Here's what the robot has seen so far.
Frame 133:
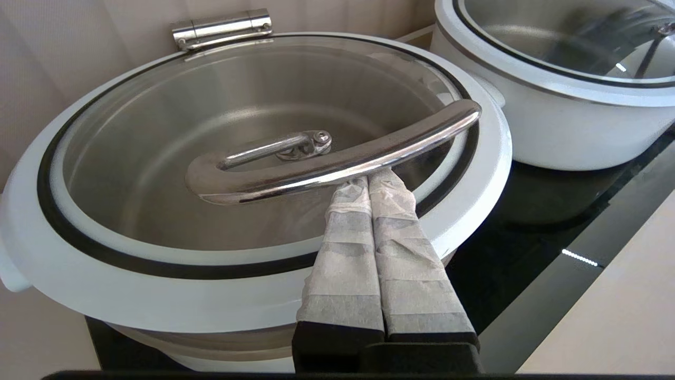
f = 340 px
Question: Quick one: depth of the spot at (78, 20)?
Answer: around 0.348 m

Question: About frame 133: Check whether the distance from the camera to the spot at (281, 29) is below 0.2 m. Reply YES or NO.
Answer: NO

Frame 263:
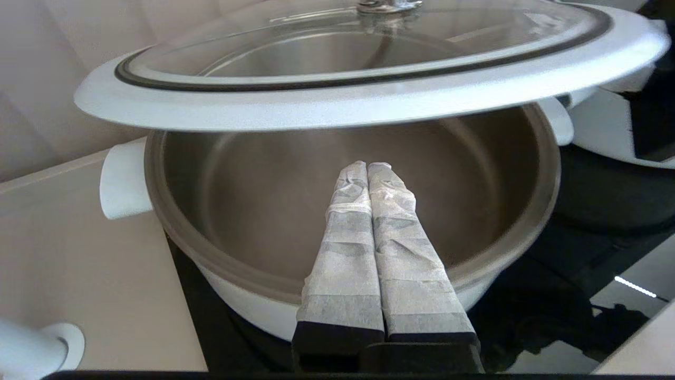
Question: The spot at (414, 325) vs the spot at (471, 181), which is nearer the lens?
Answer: the spot at (414, 325)

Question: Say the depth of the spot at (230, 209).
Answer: around 0.336 m

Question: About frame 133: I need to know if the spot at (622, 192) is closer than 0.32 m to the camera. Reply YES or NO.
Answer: NO

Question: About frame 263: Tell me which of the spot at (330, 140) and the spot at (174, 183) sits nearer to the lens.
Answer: the spot at (174, 183)

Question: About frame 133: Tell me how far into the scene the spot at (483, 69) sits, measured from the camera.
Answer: around 0.378 m

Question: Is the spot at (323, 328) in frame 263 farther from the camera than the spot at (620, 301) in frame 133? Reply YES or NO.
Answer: NO

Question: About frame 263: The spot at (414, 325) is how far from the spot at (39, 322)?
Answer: around 0.356 m

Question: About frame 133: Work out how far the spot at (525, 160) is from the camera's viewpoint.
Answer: around 0.429 m

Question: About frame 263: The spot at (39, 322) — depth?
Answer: around 0.293 m

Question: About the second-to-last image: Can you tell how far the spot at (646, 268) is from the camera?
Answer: around 0.382 m

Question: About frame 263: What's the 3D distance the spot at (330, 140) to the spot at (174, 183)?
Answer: around 0.187 m

